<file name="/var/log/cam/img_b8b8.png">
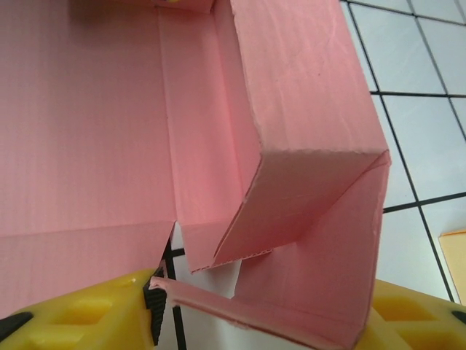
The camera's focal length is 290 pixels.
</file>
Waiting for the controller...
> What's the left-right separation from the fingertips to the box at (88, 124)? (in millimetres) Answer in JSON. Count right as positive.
{"right_mm": -79}
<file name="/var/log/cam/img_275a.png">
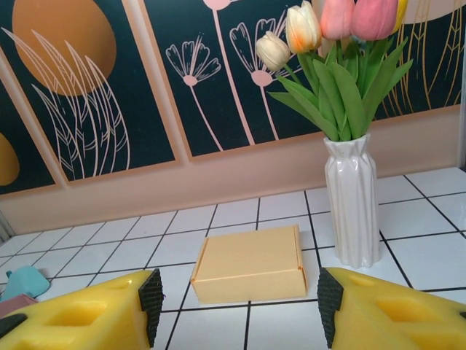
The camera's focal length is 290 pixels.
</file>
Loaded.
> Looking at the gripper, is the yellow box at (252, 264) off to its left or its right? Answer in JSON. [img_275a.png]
{"answer": "right"}
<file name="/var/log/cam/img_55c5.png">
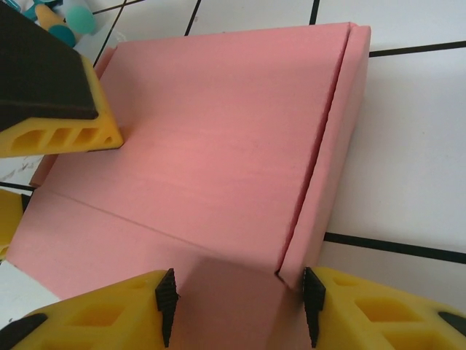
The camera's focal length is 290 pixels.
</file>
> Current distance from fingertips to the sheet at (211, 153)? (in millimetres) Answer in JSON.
{"answer_mm": 52}
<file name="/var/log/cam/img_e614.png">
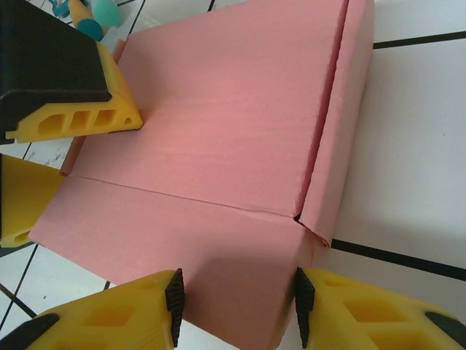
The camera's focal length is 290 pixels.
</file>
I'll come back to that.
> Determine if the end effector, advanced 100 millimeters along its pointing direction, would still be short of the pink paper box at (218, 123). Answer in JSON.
{"answer": false}
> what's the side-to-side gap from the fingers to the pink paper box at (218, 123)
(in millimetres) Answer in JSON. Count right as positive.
{"right_mm": -8}
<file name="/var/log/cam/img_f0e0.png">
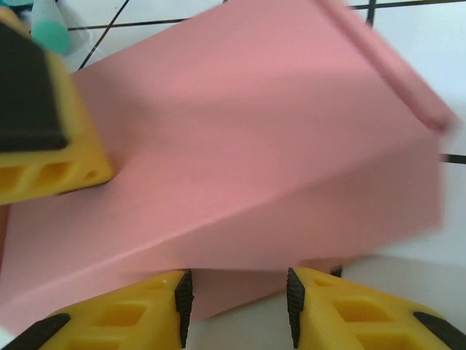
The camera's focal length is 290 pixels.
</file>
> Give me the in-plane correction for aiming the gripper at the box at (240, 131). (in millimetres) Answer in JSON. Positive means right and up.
{"right_mm": 0, "up_mm": 45}
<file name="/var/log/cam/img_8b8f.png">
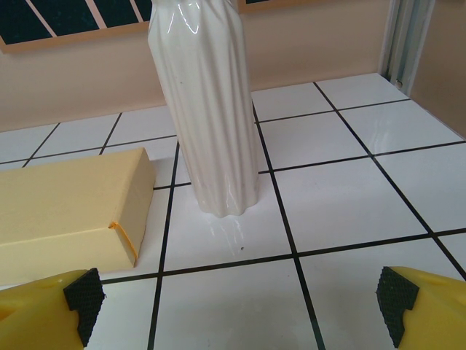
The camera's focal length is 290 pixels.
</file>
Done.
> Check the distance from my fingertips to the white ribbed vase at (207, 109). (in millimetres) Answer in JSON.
{"answer_mm": 118}
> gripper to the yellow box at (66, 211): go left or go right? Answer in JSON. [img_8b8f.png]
{"answer": "left"}
